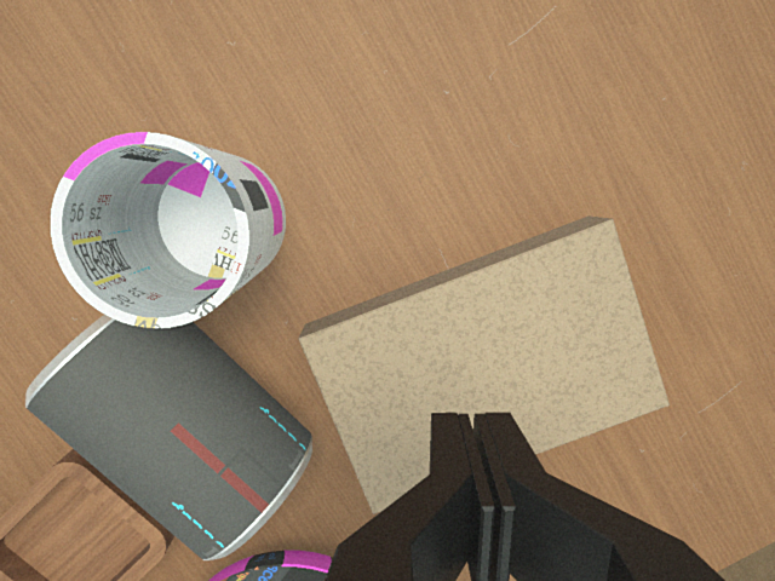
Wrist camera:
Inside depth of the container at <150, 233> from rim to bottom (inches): 3.4 inches
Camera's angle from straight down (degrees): 10°
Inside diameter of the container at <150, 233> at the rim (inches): 2.4 inches
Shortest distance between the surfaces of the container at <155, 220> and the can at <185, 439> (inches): 0.2 inches
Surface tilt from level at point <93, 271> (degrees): 90°
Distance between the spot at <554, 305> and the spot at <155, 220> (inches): 7.8 inches
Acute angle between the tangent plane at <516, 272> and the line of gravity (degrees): 90°
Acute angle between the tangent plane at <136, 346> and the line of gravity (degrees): 45°
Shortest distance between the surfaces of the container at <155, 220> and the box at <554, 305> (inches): 1.4 inches
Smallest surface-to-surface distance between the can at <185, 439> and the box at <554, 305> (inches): 0.5 inches
